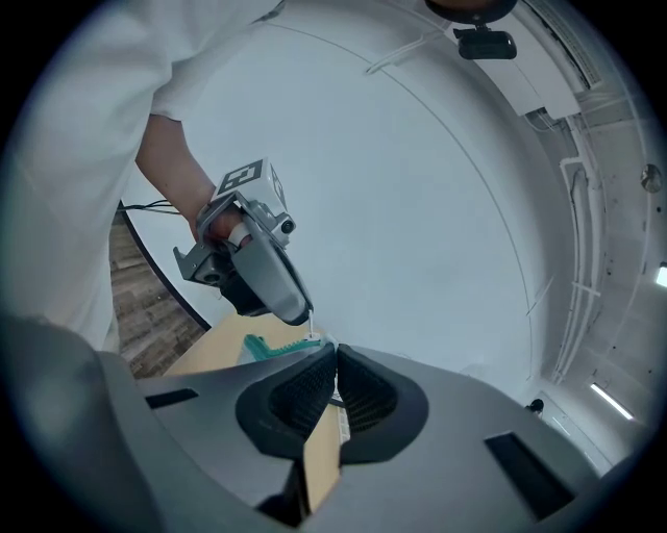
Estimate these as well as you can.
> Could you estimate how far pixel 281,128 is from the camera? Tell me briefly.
I'd estimate 67.2 centimetres.
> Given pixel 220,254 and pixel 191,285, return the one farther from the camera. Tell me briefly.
Pixel 191,285 is the more distant one.
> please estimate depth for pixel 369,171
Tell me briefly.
I'd say 74.7 centimetres.
